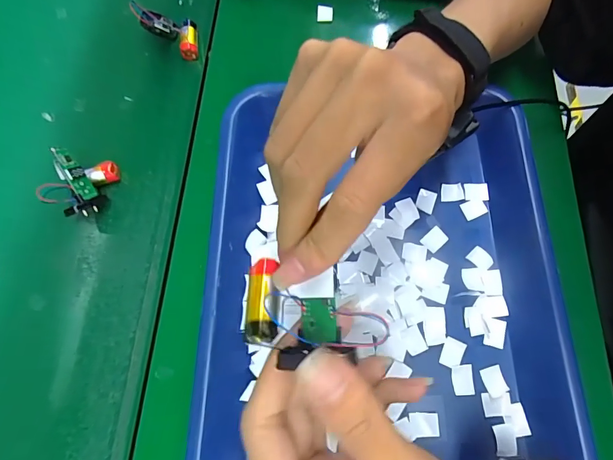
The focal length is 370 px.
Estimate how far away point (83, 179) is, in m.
0.278
